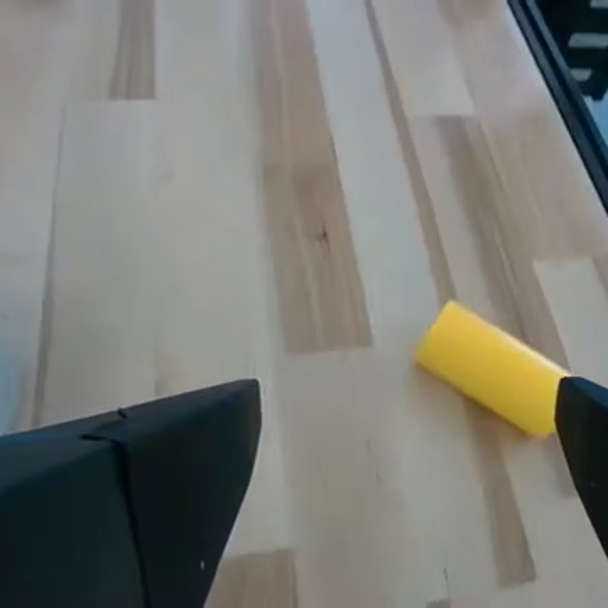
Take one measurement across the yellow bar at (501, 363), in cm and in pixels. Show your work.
True span: about 2.9 cm
Edge pixels: (478, 401), (515, 340)
Apparent span = sqrt((515 - 478)^2 + (401 - 340)^2) = 71 px
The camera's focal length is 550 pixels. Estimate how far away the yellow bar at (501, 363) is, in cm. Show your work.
Distance from the camera = focal length * true span / apparent span = 550 * 2.9 / 71 = 22.5 cm
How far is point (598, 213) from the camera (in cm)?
29.4
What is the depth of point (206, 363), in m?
0.222
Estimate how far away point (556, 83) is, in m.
0.341
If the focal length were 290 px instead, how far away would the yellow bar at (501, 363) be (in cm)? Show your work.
Distance from the camera = focal length * true span / apparent span = 290 * 2.9 / 71 = 11.8 cm
